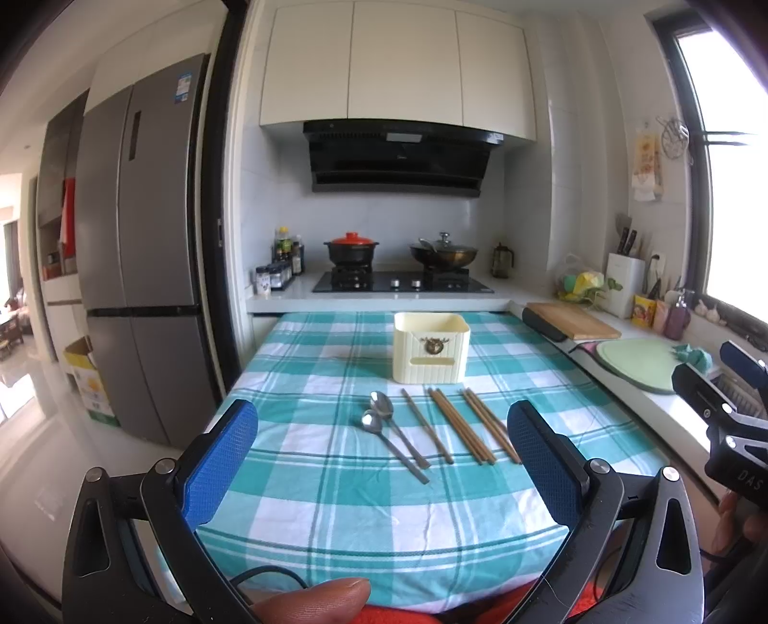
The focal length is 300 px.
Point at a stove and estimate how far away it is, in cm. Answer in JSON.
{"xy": [345, 278], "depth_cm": 130.6}
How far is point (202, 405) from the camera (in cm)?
112.0
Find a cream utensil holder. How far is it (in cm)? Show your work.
Pixel: (430, 343)
Opposite edges: (393, 348), (468, 349)
Span in pixels = sqrt((468 - 393)**2 + (349 - 348)**2) = 75 px
Physical span ~ 16.2 cm
Depth = focal length * physical span / span in pixels = 300 * 16.2 / 75 = 64.8 cm
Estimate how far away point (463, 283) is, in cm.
131.2
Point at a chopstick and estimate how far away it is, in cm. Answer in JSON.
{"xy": [430, 432], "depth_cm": 48.6}
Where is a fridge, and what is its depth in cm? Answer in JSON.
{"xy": [132, 252], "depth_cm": 88.9}
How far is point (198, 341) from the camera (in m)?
1.024
